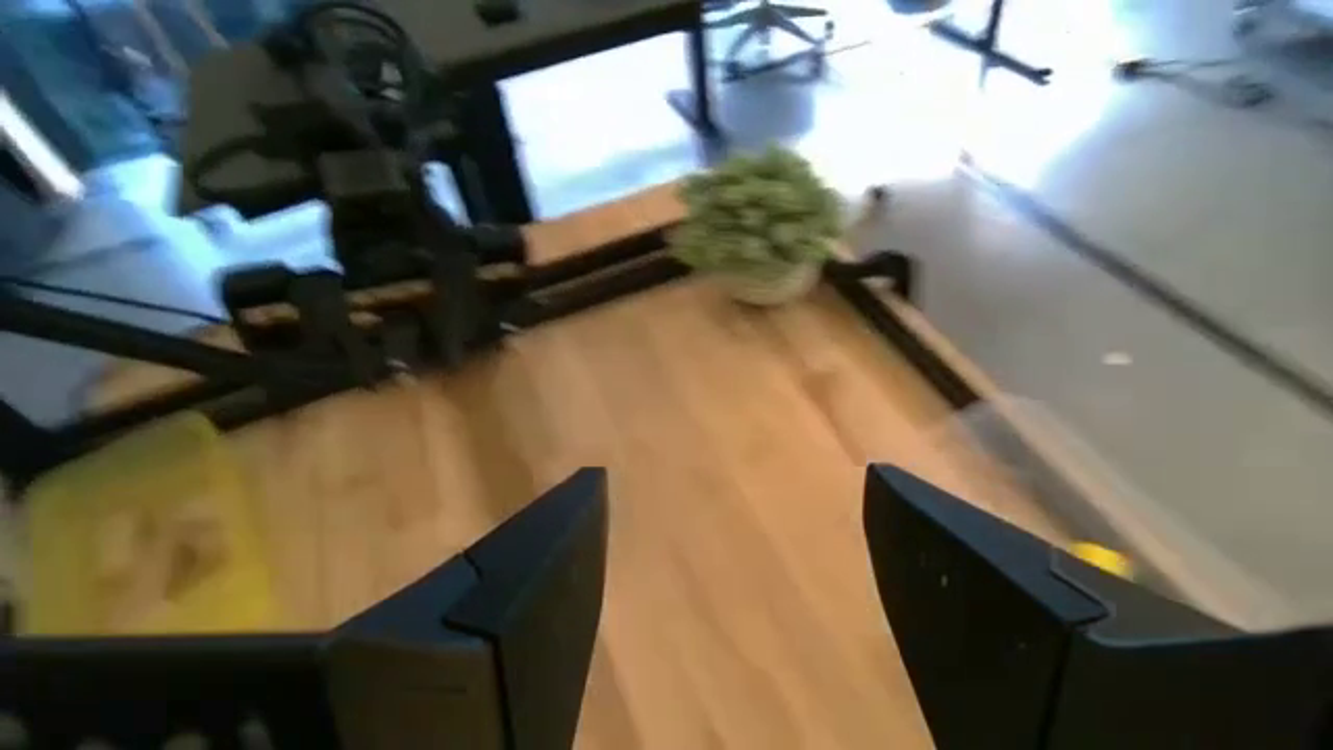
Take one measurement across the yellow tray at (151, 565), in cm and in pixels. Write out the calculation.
Actual size: about 15.7 cm
Edges: (27, 528), (252, 522)
Size in pixels = sqrt((252 - 27)^2 + (528 - 522)^2) = 225 px
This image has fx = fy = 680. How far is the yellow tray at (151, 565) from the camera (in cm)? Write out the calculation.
Distance from the camera = focal length * actual size / size in pixels = 680 * 15.7 / 225 = 47.4 cm
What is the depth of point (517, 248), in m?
0.46
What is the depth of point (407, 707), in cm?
4.6
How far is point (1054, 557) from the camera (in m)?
0.07
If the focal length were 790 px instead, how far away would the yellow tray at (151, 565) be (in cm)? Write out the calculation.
Distance from the camera = focal length * actual size / size in pixels = 790 * 15.7 / 225 = 55.1 cm
